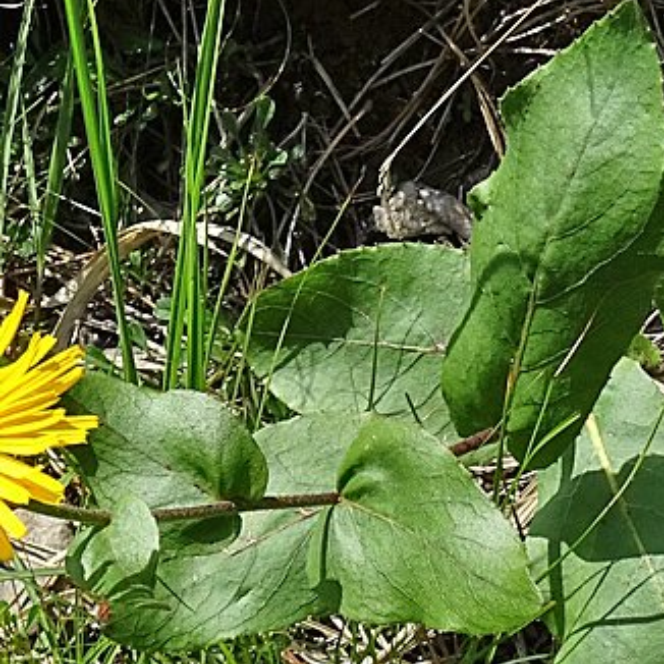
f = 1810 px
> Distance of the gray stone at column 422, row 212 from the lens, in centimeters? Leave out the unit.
50.6
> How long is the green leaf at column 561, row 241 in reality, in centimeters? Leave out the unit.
9.4
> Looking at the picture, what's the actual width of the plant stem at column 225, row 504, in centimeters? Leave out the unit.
0.3
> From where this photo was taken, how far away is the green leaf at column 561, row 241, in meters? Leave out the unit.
0.371
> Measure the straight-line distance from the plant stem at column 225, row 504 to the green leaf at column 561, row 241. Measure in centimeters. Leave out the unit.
8.8
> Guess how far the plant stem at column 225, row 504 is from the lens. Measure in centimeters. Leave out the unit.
37.7
